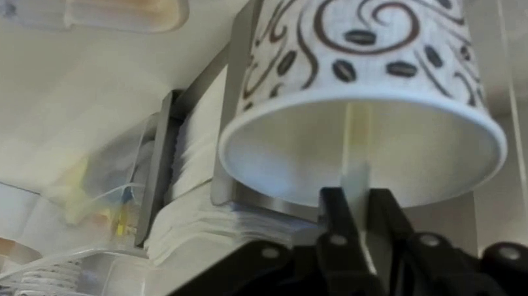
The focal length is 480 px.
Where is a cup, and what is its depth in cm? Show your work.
Location: (361, 38)
Opposite edges: (246, 71), (478, 71)
Size in pixels = 478 - 246 = 232 px
Real size ~ 6.8 cm
Distance from the camera = focal length * real size / size in pixels = 480 * 6.8 / 232 = 14.1 cm
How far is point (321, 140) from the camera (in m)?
0.18
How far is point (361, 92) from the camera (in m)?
0.12
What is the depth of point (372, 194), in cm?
16.2
